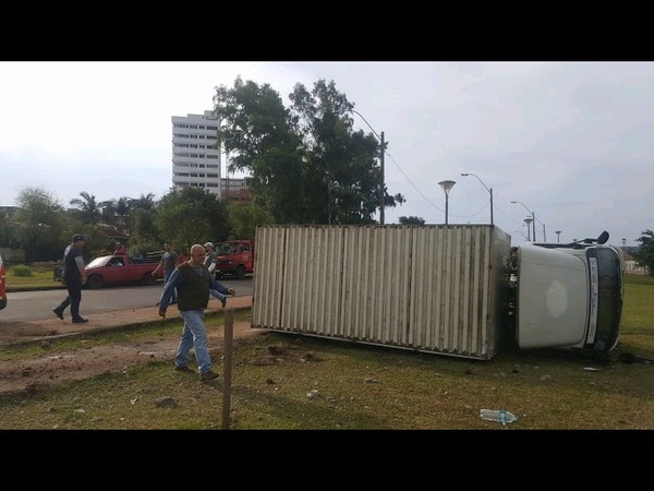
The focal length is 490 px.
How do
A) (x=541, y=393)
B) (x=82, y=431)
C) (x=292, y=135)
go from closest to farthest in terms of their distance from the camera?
(x=82, y=431)
(x=541, y=393)
(x=292, y=135)

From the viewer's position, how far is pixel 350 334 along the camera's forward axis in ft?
28.8

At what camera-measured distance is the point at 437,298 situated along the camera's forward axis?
802 centimetres

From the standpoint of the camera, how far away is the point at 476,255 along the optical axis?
25.4 ft

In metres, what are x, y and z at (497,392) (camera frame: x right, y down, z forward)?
(2.15, 1.85, 6.15)

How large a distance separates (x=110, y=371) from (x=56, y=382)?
731mm

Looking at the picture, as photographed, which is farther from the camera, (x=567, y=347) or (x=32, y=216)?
(x=32, y=216)

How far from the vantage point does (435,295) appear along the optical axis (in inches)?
316

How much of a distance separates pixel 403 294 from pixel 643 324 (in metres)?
8.21

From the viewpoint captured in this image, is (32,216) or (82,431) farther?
(32,216)

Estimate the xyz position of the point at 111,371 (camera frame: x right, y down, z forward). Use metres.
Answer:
(-2.93, 1.72, 6.64)

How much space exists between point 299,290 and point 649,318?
10943 millimetres

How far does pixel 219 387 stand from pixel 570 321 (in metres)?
5.67

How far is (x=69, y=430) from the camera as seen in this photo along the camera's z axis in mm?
4496

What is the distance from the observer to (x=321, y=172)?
38.7m

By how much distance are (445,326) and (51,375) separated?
5742 mm

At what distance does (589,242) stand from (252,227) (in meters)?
28.9

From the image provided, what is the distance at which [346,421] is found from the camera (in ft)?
16.2

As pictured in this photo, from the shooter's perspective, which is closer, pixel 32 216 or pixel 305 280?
pixel 305 280

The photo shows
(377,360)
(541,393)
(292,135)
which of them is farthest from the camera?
(292,135)

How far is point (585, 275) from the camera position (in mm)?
7973

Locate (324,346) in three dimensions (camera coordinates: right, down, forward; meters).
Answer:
(-0.05, 1.85, 8.95)

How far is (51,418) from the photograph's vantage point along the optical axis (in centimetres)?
487
